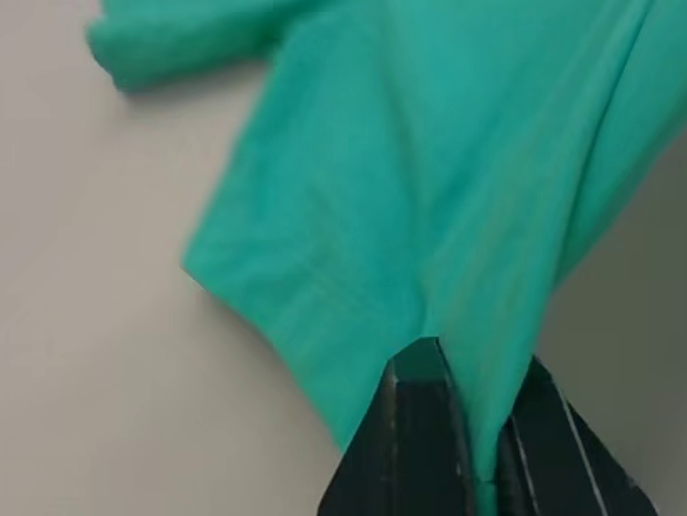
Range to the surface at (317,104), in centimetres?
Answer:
24.1 cm
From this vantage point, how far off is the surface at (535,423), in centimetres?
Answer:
6.6 cm
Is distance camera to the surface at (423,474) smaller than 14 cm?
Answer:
yes
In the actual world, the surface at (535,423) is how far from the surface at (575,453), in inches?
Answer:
0.2 in
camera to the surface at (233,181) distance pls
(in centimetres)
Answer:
23.1 cm
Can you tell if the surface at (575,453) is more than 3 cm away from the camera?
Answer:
yes
